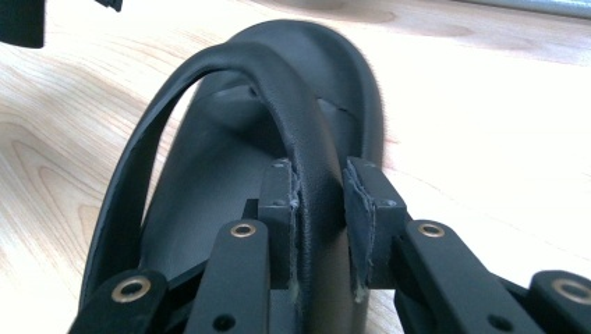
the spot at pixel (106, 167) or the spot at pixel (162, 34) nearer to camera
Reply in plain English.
The closer one is the spot at pixel (106, 167).
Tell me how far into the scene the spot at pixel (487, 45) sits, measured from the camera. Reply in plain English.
Somewhere near 18.1 cm.
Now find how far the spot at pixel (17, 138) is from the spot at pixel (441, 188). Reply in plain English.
About 30.5 cm.
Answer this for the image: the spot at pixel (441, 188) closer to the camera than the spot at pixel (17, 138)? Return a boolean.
True
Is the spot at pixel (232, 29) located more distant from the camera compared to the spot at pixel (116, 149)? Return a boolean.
True
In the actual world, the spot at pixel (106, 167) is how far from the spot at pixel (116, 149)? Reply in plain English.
Best guess: 1.4 cm.
